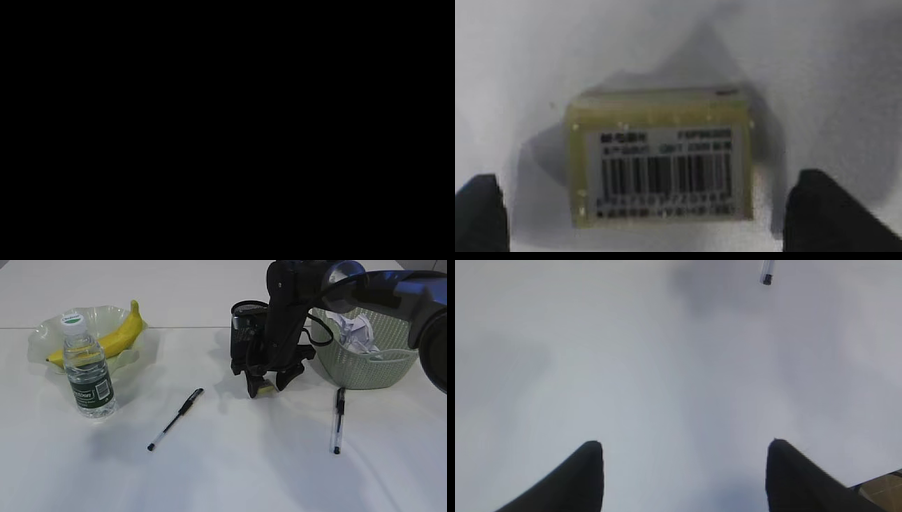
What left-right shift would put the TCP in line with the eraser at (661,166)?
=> right by 0.3 cm
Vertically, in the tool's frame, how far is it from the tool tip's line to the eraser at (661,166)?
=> up by 1.0 cm
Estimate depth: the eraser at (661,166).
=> 11.1 cm
